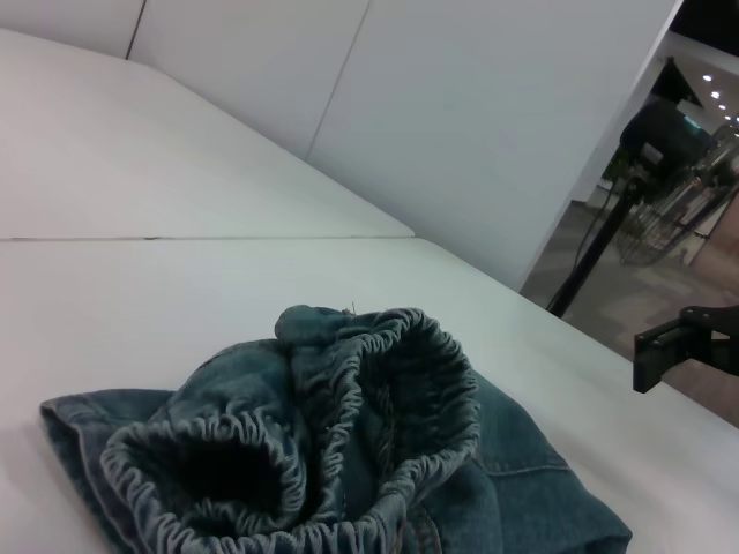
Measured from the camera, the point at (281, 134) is 1056 millimeters away.
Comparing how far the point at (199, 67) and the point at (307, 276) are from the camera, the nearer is the point at (307, 276).
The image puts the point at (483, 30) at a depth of 882 millimeters.
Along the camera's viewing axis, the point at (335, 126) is 1007 millimeters out.
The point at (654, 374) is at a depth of 511 millimeters.
